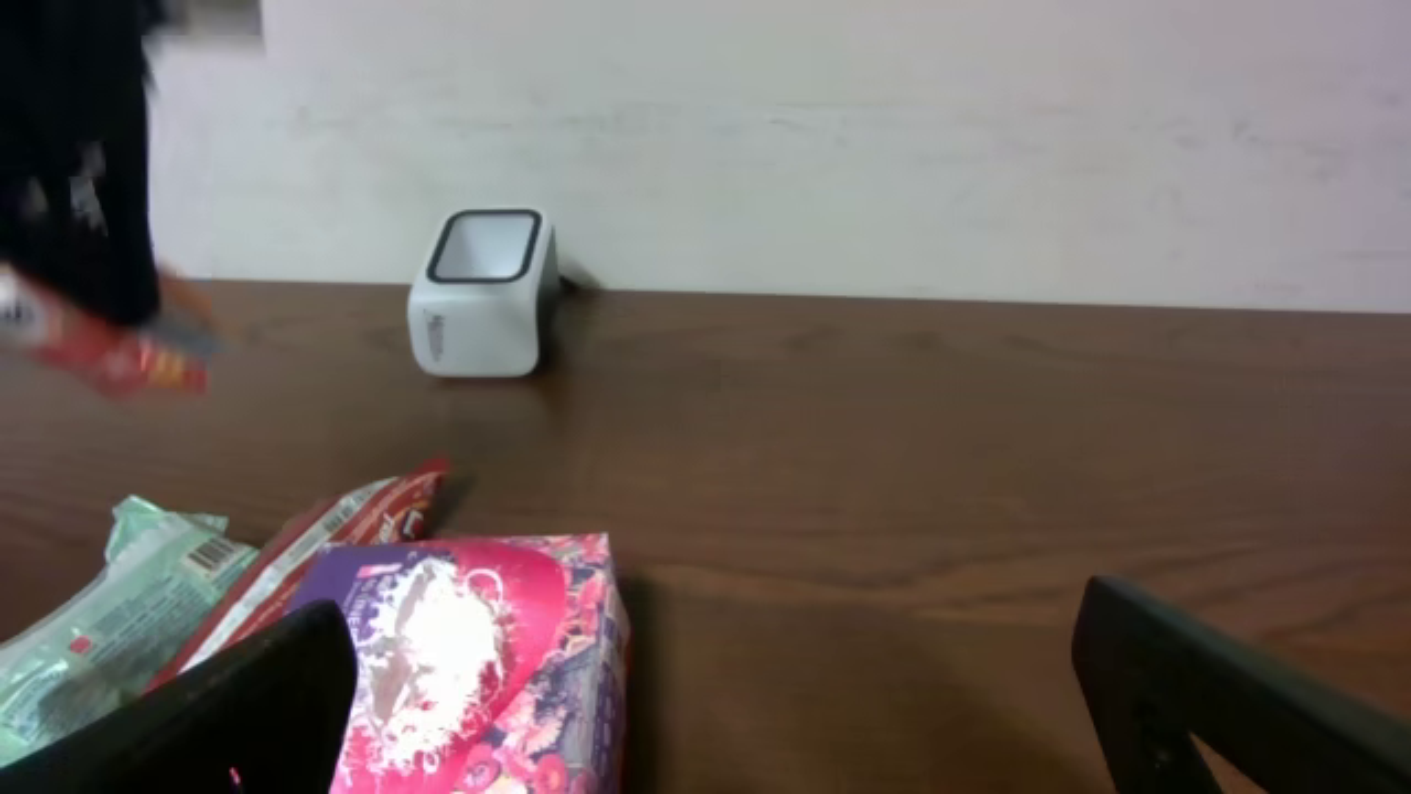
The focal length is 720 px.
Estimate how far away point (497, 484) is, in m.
0.395
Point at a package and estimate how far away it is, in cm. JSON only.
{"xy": [80, 662], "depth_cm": 25.5}
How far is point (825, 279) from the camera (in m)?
0.598
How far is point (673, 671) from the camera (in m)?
0.289
